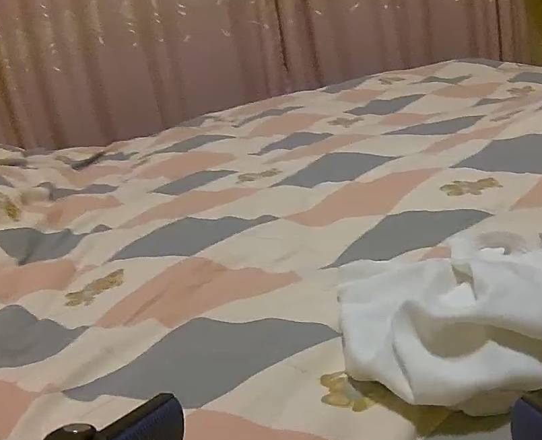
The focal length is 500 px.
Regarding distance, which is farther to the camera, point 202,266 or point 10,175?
point 10,175

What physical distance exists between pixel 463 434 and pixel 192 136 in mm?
1115

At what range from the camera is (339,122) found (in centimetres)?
113.5

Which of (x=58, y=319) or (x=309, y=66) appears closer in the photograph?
(x=58, y=319)

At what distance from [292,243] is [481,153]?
0.351 metres

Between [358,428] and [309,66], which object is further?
[309,66]

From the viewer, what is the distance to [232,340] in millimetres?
398

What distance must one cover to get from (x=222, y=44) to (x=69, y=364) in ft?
6.023

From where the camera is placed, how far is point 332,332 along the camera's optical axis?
1.248 feet

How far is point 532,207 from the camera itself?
1.731 feet

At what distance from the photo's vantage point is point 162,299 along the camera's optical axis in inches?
19.72

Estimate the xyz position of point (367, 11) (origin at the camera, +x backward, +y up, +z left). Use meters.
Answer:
(-2.062, 0.945, -0.399)

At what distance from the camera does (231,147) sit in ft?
3.504

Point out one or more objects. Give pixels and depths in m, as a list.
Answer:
- checked quilt [236, 265]: 0.539 m
- crumpled white garment [483, 327]: 0.274 m

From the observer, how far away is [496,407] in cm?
26.7

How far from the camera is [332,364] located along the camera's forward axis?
345 mm

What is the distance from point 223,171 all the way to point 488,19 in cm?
194.7

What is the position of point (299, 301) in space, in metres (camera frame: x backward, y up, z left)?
(-0.438, -0.073, -0.025)
